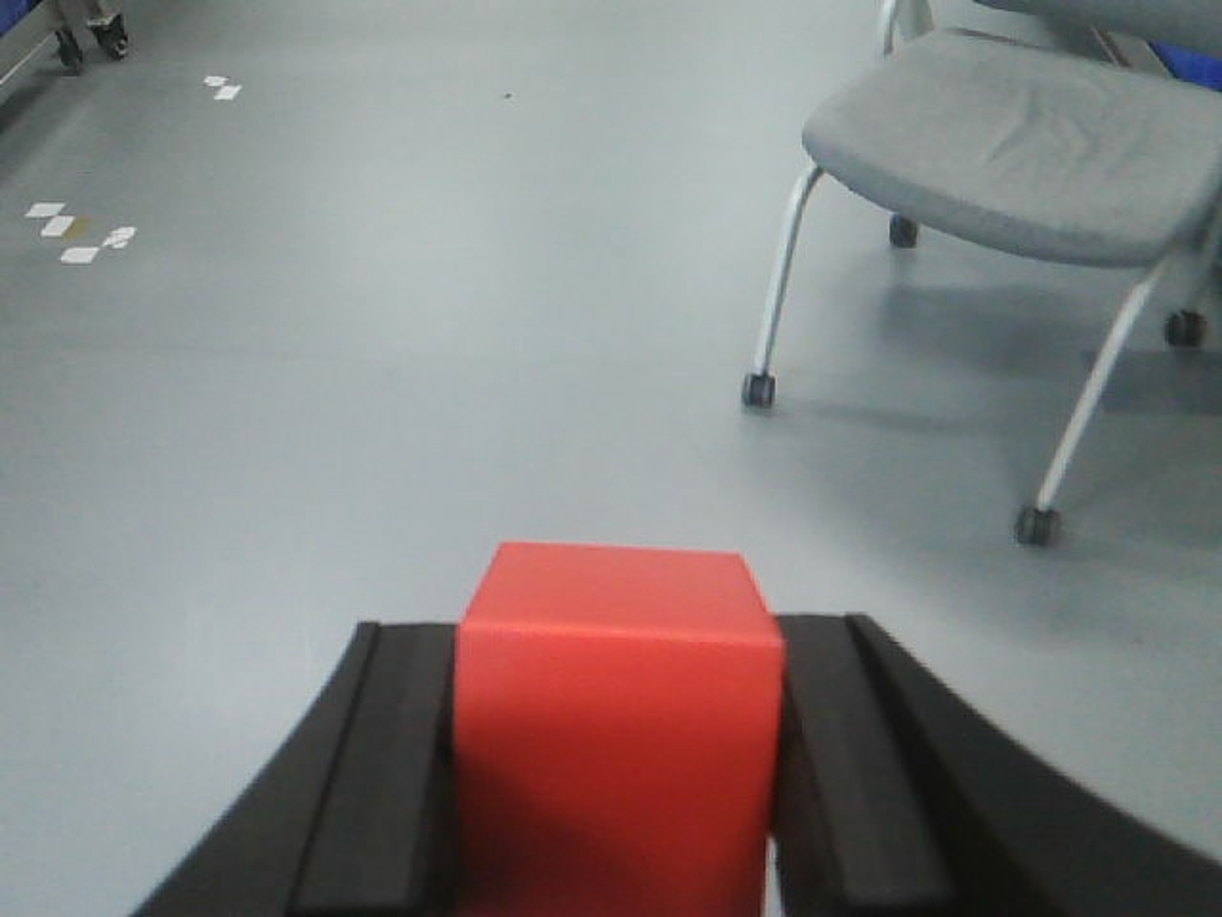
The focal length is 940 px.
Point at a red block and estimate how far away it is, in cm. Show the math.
Pixel: (617, 677)
Edge pixels: (455, 730), (776, 730)
Size in the image = 776 − 455 = 321 px
Real size ≈ 3.5 cm
Distance = focal length × real size ÷ size in the image = 940 × 3.5 ÷ 321 = 10.2 cm
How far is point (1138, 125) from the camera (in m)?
1.14
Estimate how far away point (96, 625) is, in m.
1.28
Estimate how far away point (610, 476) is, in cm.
139.5
